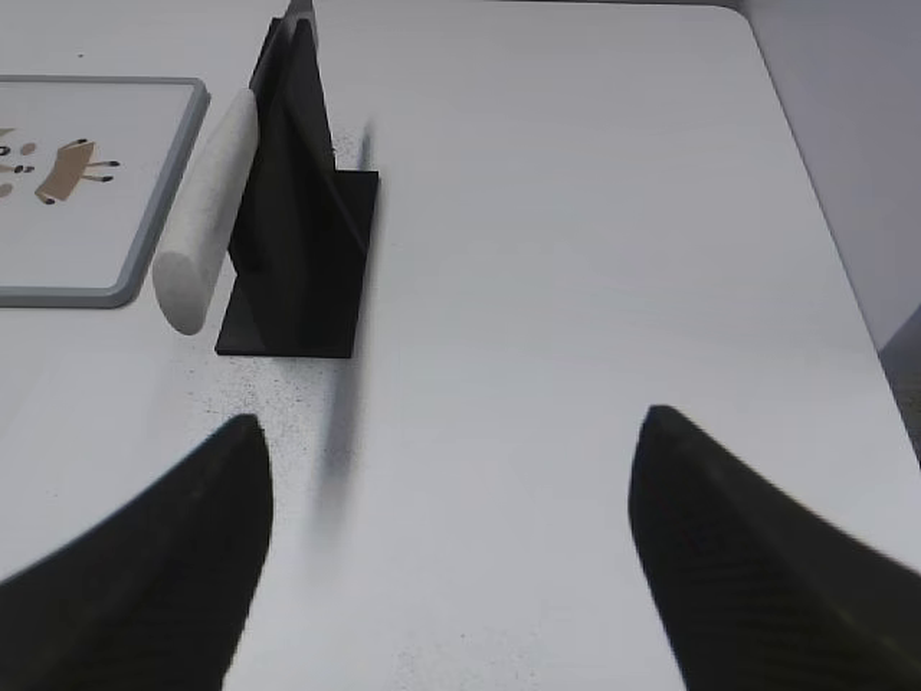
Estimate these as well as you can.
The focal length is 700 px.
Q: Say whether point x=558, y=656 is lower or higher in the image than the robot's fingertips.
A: Lower.
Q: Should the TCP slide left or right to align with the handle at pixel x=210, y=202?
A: Left.
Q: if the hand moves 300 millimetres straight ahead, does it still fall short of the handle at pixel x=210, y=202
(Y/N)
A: N.
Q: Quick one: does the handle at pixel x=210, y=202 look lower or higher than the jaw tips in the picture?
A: Higher.
